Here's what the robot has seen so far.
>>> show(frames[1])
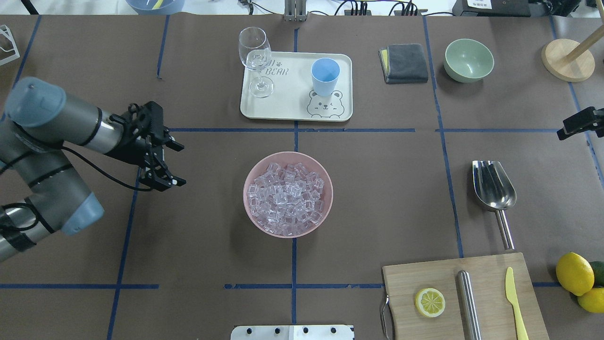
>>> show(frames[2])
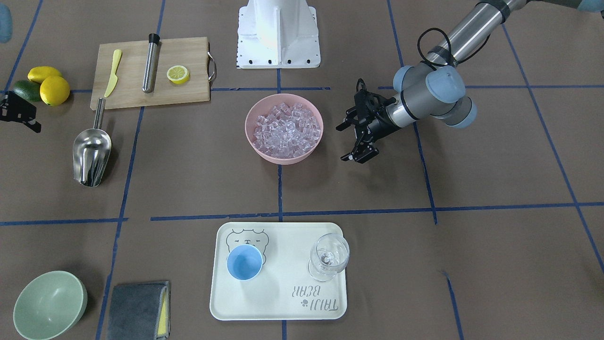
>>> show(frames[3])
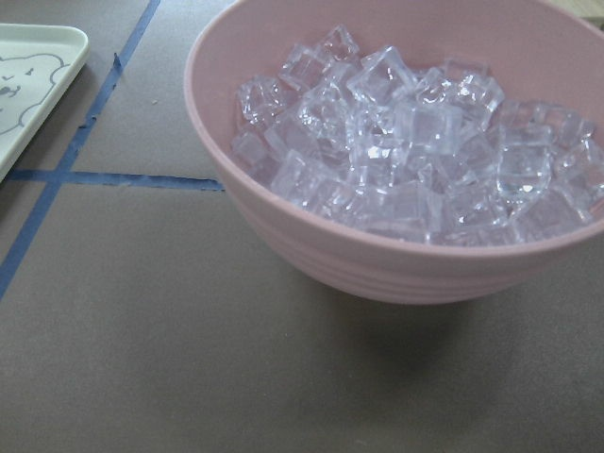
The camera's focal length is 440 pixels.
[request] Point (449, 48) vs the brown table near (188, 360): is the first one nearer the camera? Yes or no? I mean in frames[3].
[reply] No
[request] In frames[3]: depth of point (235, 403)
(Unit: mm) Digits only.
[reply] 196
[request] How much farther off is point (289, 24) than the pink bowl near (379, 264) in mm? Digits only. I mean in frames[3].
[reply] 112
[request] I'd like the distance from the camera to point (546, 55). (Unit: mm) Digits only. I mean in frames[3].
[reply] 233
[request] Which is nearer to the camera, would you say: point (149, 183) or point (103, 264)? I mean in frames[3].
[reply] point (103, 264)
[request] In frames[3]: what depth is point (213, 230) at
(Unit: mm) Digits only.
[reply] 256
